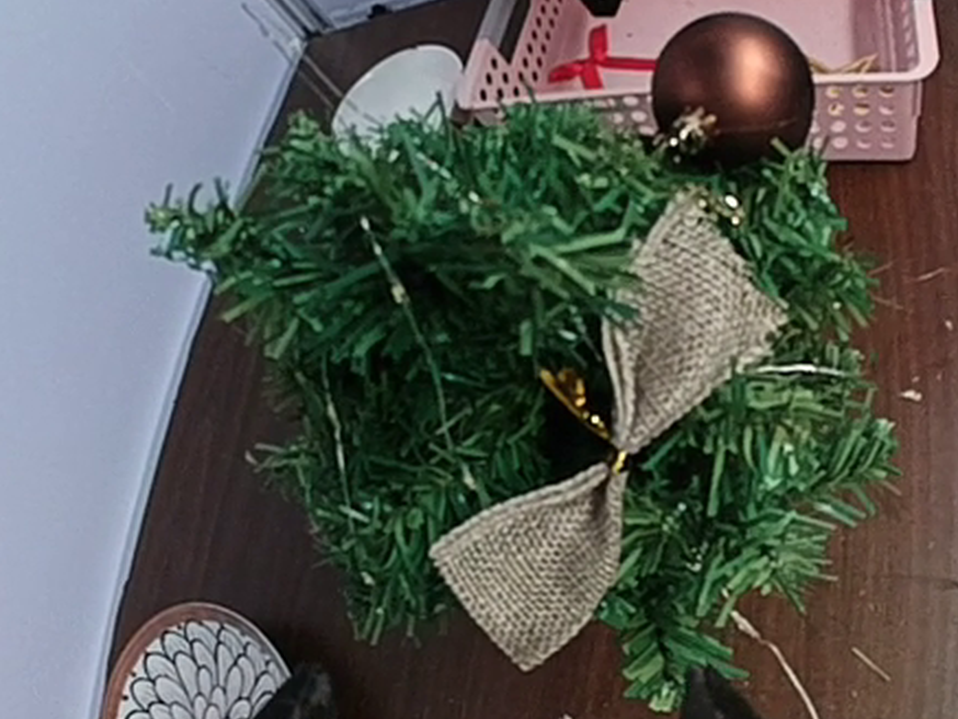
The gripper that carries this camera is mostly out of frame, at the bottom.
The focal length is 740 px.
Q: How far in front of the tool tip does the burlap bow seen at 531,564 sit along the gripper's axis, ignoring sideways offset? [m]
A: 0.069 m
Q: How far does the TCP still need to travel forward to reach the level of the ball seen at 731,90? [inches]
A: 5.1 in
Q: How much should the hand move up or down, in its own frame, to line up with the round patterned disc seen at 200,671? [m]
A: down by 0.317 m
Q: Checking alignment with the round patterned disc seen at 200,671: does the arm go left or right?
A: left
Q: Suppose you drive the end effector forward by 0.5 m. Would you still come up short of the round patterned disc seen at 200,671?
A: no
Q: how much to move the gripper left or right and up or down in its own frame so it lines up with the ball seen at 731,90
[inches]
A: right by 2.3 in, up by 2.6 in
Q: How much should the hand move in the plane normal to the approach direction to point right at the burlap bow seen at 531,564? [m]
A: right by 0.006 m, down by 0.037 m
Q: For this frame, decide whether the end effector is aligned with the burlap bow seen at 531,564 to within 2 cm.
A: no
